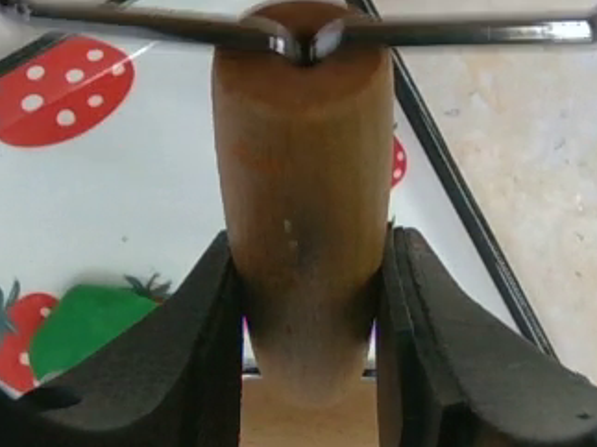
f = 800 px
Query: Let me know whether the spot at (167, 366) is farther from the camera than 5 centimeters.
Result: yes
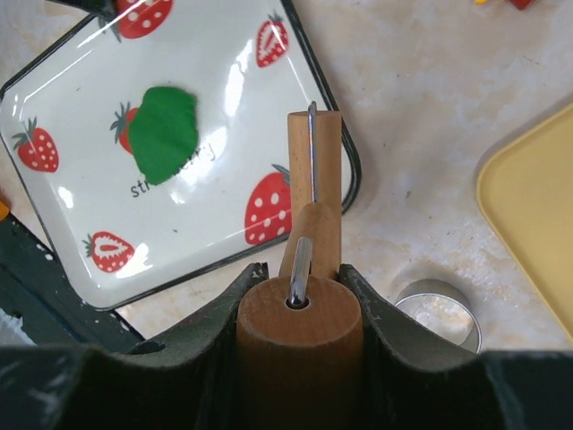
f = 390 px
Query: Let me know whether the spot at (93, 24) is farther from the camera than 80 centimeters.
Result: no
